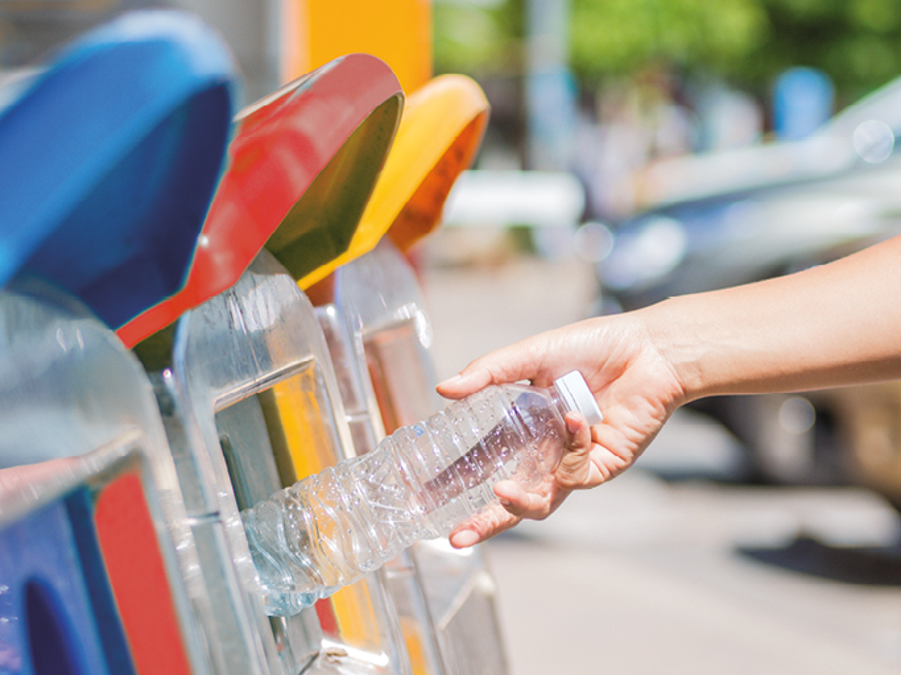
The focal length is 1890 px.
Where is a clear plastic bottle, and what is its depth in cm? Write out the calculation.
Position in the image: (408, 488)
Edge pixels: (257, 572), (590, 390)
Size in the image = √((590 − 257)² + (572 − 390)²) = 379 px
True size ≈ 21.7 cm
Depth = focal length × true size ÷ size in the image = 1890 × 21.7 ÷ 379 = 108.2 cm
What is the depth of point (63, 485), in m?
0.80
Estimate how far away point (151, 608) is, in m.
0.83
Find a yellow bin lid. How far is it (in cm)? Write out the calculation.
Position in the image: (420, 166)
Edge pixels: (306, 288), (475, 82)
Size in the image = √((475 − 306)² + (288 − 82)²) = 266 px
True size ≈ 16.1 cm
Depth = focal length × true size ÷ size in the image = 1890 × 16.1 ÷ 266 = 114.4 cm
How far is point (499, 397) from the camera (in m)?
1.12
